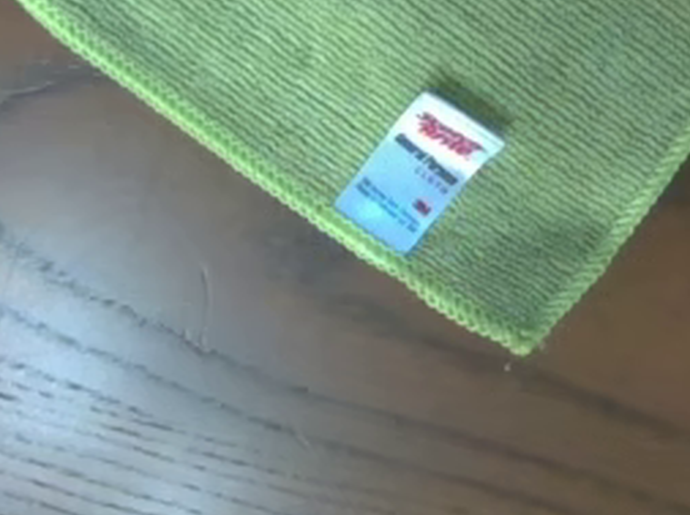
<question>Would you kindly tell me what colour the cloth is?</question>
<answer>The cloth is green.</answer>
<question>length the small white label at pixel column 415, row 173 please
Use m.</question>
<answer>0.035 metres</answer>
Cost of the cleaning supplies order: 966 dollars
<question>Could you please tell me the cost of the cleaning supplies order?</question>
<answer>The cleaning supplies order costs 966 dollars.</answer>
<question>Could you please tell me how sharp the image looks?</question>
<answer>Slightly blurry and soft.</answer>
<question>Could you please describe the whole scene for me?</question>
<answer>A textured cloth with a stitched edge lies on a dark brown wooden surface with visible grain. A small printed tag is attached near one corner of the cloth. Light reflects off the wood towards the lower left.</answer>
